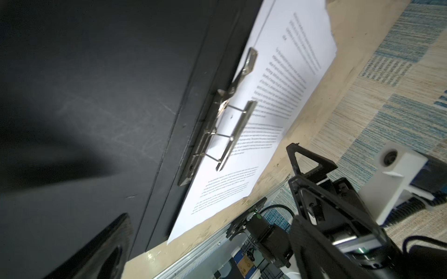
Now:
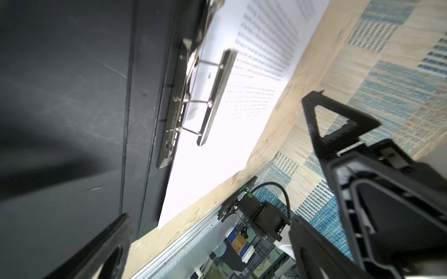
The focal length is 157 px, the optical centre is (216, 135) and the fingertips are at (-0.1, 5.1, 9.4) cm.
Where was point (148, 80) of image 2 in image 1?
[188, 116]
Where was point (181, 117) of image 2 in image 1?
[206, 145]
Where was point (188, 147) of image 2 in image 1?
[206, 168]
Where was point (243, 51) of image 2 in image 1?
[259, 98]
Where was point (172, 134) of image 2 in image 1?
[197, 158]
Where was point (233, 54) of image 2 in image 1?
[255, 104]
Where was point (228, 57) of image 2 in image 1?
[250, 106]
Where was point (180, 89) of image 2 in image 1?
[209, 124]
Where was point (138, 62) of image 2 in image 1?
[185, 104]
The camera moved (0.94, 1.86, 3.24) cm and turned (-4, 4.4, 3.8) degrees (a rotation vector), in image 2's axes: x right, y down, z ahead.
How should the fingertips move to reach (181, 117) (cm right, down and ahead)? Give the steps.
Match in image 1: (206, 145)
Lens distortion: small, but non-square pixels can throw off triangulation
Estimated depth ≈ 12.6 cm
Right of the camera = (x - centre x) * depth / focal length = (181 - 216) * 12.6 / 157 = -2.8 cm
Down from the camera = (y - centre y) * depth / focal length = (117 - 135) * 12.6 / 157 = -1.4 cm
Offset = (right, down, depth) - fingertips = (-2.8, -1.4, 12.6) - (-0.1, 5.1, 9.4) = (-2.7, -6.5, 3.2) cm
Would closing now pinch that exact spot? no
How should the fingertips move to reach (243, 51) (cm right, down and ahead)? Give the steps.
Match in image 1: (259, 98)
Lens distortion: small, but non-square pixels can throw off triangulation
Estimated depth ≈ 13.8 cm
Right of the camera ≈ 2.3 cm
Down from the camera ≈ -7.0 cm
Offset = (right, down, depth) - fingertips = (2.3, -7.0, 13.8) - (-0.1, 5.1, 9.4) = (2.4, -12.1, 4.4) cm
Would closing now pinch that exact spot? no
